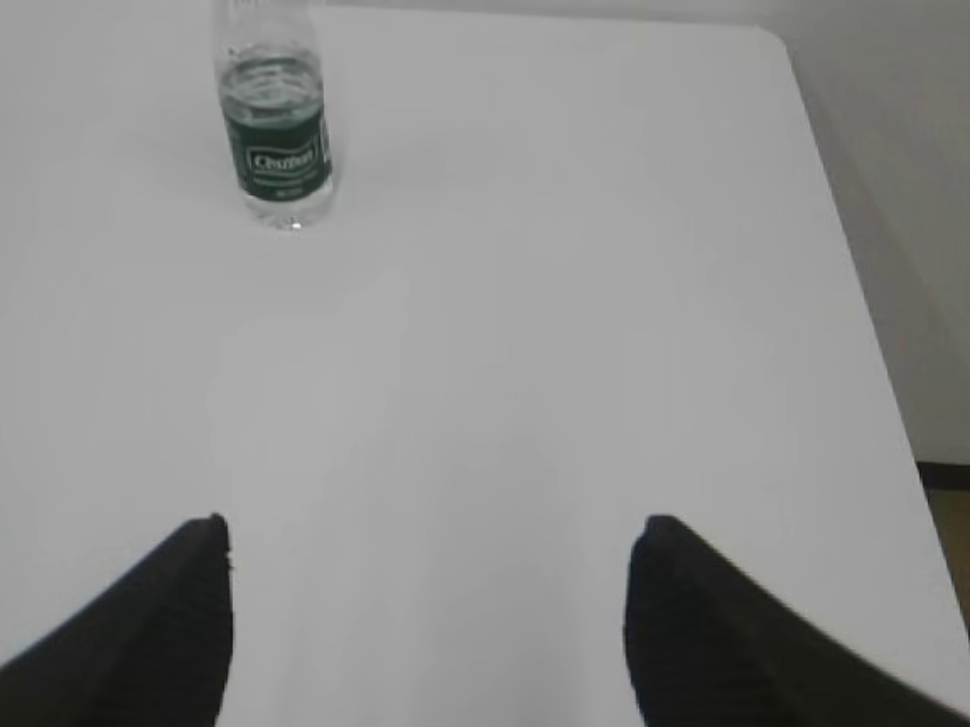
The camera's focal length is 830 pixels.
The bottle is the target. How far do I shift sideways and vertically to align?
7.7 centimetres to the left, 4.1 centimetres up

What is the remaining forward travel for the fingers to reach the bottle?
37.6 centimetres

